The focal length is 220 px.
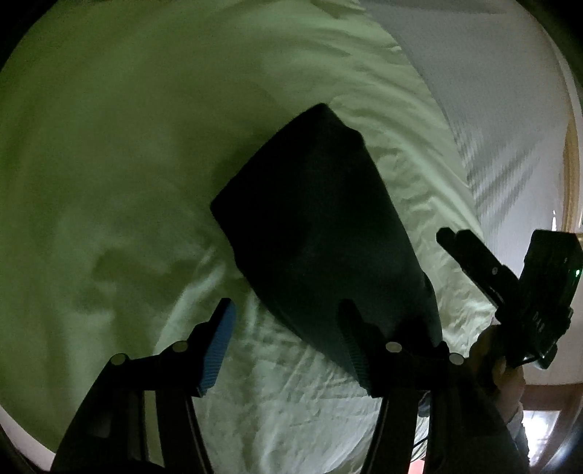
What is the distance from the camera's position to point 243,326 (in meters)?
0.139

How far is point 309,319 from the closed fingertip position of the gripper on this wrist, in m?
0.041

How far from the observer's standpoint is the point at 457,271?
0.361 meters

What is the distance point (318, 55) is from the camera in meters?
0.165

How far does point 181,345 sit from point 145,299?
4.4 centimetres

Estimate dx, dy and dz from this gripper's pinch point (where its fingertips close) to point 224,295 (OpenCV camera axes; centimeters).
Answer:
(-3.8, -0.3, 0.1)

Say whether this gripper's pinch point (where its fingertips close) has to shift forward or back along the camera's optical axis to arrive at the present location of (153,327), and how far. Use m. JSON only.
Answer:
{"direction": "back", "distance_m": 0.027}

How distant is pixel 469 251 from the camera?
152 mm

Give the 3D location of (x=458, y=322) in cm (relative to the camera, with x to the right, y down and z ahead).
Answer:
(38.0, 17.4, 37.1)

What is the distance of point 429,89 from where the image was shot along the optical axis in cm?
27.6

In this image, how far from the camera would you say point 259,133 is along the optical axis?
0.143 m

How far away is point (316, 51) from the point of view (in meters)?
0.163

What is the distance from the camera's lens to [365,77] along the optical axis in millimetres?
200

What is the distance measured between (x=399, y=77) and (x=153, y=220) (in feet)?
1.155

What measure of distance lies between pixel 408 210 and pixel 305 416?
0.263m

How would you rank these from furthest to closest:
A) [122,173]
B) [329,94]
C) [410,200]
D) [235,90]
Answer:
1. [410,200]
2. [329,94]
3. [235,90]
4. [122,173]

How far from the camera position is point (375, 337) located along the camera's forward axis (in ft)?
0.270

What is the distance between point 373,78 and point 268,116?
0.173m

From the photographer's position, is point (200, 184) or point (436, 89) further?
point (436, 89)

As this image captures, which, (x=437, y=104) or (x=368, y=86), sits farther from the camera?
(x=437, y=104)

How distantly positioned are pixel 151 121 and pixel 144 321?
0.381ft

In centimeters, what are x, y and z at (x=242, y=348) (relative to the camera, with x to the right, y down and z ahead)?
(-2.9, 7.0, 13.8)

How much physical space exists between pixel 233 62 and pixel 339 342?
0.240 meters

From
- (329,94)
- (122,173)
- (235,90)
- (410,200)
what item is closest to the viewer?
(122,173)

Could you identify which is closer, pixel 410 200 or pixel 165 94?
pixel 165 94

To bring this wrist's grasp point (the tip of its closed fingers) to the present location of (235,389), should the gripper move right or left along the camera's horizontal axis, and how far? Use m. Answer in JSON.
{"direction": "left", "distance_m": 0.035}

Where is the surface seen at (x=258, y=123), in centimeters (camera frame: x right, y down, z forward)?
(-2.0, -8.4, 14.2)
